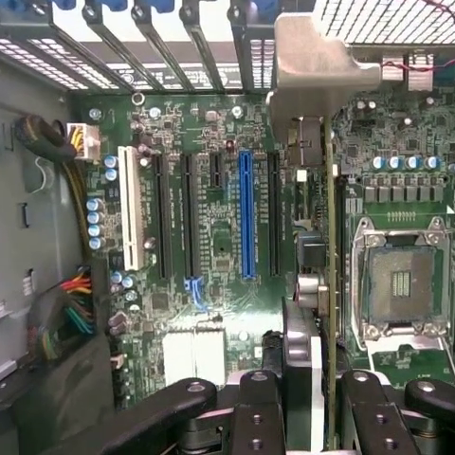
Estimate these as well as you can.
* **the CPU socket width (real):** 78 mm
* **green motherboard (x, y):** (218,284)
